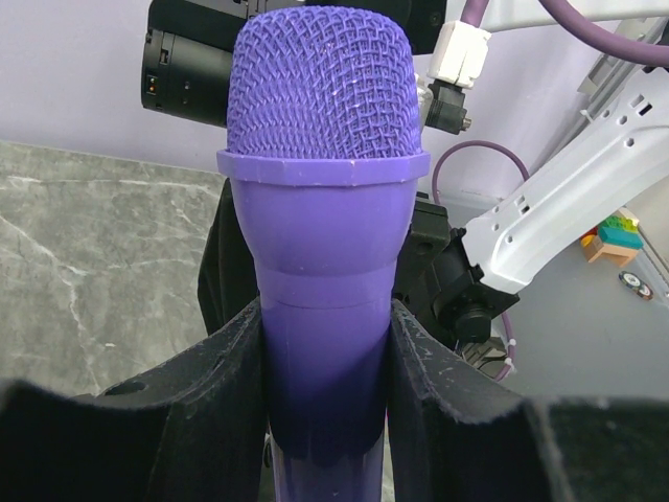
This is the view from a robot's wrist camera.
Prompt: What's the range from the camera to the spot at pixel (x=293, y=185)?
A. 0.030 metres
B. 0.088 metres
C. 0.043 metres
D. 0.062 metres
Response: B.

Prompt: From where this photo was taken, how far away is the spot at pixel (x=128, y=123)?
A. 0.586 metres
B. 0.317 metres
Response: A.

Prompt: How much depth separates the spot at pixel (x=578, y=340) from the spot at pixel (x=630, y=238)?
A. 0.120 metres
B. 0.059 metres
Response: A.

